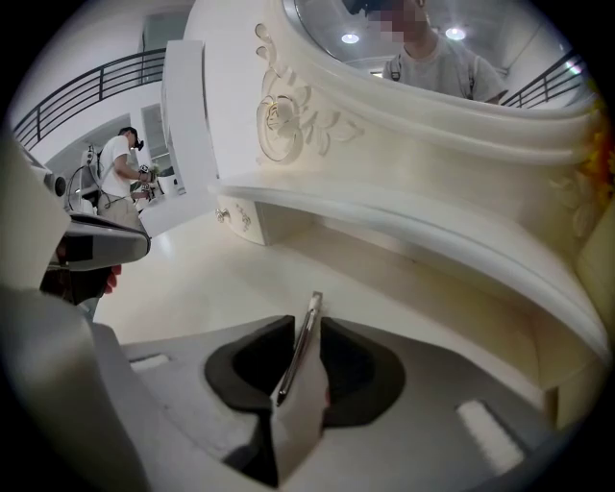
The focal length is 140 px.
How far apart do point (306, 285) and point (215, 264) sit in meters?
0.132

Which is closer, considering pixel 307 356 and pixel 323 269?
pixel 307 356

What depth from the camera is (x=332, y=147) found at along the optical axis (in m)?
0.179

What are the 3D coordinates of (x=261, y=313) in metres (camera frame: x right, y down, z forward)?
(-0.042, 0.062, 0.122)

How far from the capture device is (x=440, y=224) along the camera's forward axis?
56 millimetres

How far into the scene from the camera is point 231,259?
188 millimetres

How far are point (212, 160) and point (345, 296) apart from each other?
1.162m

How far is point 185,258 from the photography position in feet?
0.653

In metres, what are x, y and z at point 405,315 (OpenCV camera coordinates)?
(0.088, 0.062, 0.108)

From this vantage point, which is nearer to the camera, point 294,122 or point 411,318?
point 411,318

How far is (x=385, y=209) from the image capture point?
7.0cm

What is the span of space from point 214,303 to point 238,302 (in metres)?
0.029

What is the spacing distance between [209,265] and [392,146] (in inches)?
10.89

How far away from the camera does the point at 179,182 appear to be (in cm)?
76.6

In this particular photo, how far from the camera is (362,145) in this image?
0.151 meters

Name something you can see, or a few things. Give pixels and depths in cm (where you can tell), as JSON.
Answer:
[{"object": "slim silvery stick", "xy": [300, 349], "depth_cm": 10.0}, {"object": "mirror", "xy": [452, 39]}]

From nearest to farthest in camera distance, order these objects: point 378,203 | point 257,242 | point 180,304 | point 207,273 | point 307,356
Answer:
point 378,203, point 307,356, point 180,304, point 207,273, point 257,242

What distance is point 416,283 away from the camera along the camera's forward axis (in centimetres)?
13.3
